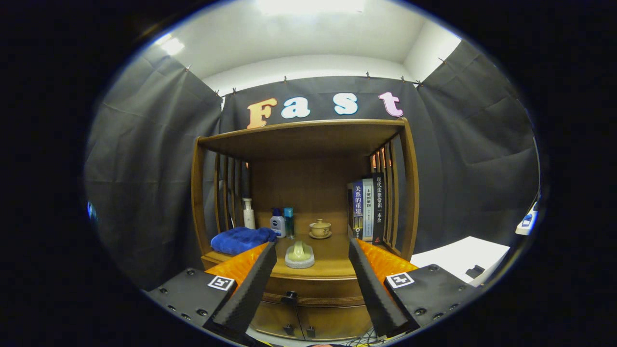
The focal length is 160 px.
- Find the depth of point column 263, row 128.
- 35.9 cm.
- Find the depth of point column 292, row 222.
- 62.3 cm.
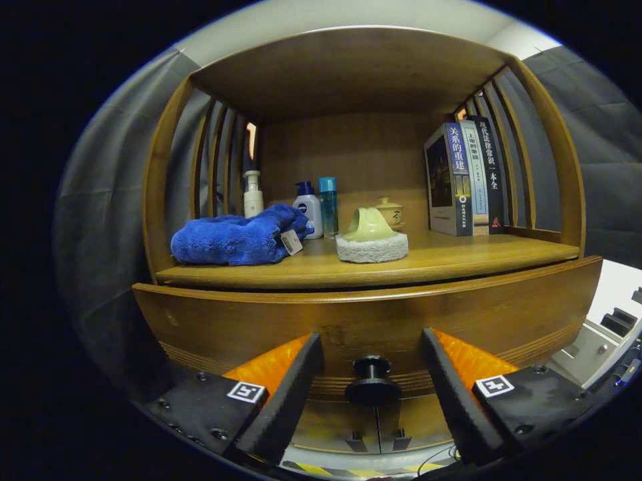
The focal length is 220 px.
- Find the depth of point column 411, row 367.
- 13.1 cm.
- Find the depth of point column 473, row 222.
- 28.7 cm.
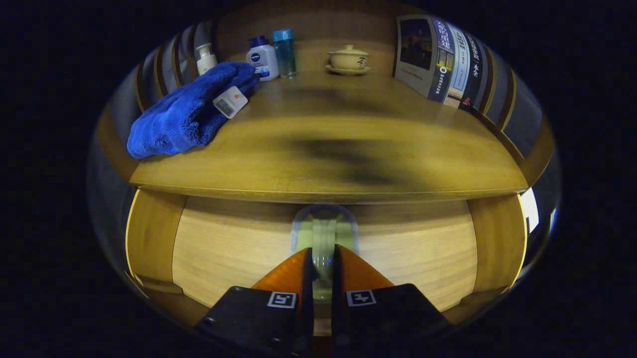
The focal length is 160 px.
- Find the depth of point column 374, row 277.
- 7.5 cm.
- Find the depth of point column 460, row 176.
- 9.3 cm.
